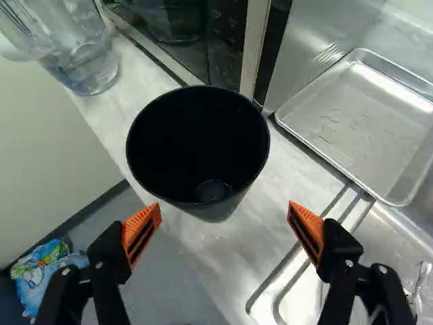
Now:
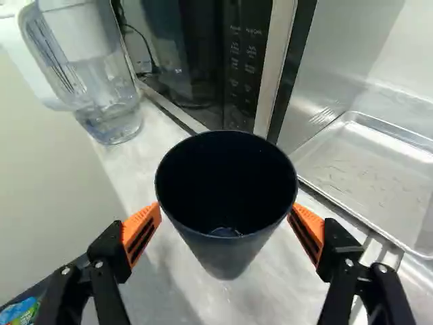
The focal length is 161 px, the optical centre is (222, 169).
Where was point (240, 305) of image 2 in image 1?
[226, 240]
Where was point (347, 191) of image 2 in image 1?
[335, 143]
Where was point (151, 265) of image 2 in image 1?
hidden
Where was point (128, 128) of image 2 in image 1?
[104, 74]
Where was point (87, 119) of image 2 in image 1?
[57, 66]
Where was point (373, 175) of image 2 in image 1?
[366, 125]
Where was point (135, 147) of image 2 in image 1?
[116, 98]
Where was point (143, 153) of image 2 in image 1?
[125, 105]
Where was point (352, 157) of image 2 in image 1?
[350, 105]
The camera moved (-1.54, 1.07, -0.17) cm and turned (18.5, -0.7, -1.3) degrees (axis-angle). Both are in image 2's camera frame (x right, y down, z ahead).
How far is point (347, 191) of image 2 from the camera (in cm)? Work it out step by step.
Match in image 1: (335, 143)
Lens distortion: small
Without the rotation = (335, 143) rotated by (-18.5, 0.7, 1.3) degrees = (338, 198)
Parallax in x = 338 - 347 = -9 px, too small to triangulate
Depth ≈ 27.4 cm
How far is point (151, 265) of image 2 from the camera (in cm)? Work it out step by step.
Match in image 1: hidden, so can't triangulate
Depth ≈ 21.1 cm
